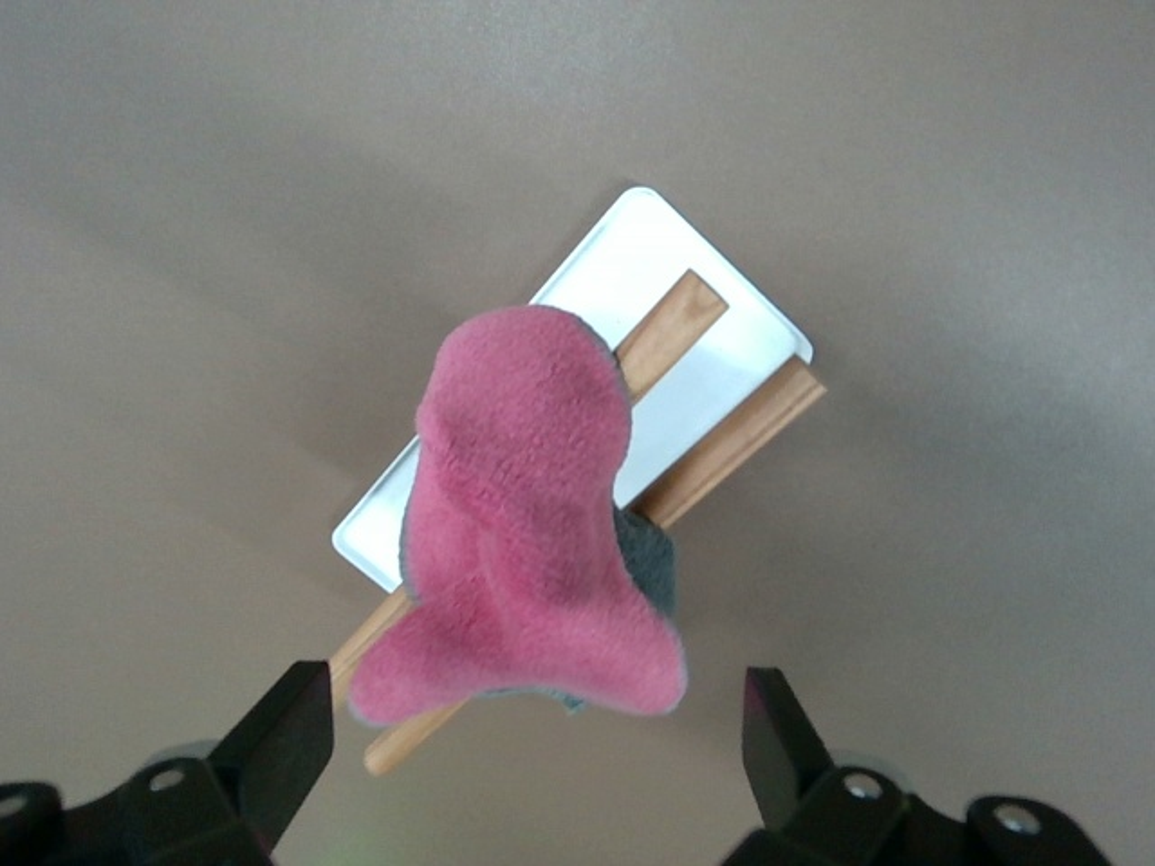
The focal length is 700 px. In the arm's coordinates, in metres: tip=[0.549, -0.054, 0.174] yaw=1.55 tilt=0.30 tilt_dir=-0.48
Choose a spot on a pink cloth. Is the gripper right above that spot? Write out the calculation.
Pink cloth: at (531, 603)
Spot straight below the gripper: (551, 662)
Offset right in the picture: about -0.004 m
Offset up in the picture: about 0.019 m
Picture right, in the arm's axes = (cos(yaw), sin(yaw)) = (cos(1.55), sin(1.55)) = (0.021, 1.000)
Picture up, in the arm's axes = (-sin(yaw), cos(yaw)) = (-1.000, 0.021)
Move = offset right * picture right + offset up * picture up = -0.004 * (0.021, 1.000) + 0.019 * (-1.000, 0.021) = (-0.019, -0.004) m
Goal = tip + move = (0.549, -0.054) + (-0.019, -0.004) = (0.530, -0.058) m
Distance to move = sqrt((-0.019)^2 + (-0.004)^2) = 0.019 m
Lined up (within 0.02 m)? 0.019 < 0.02, so yes
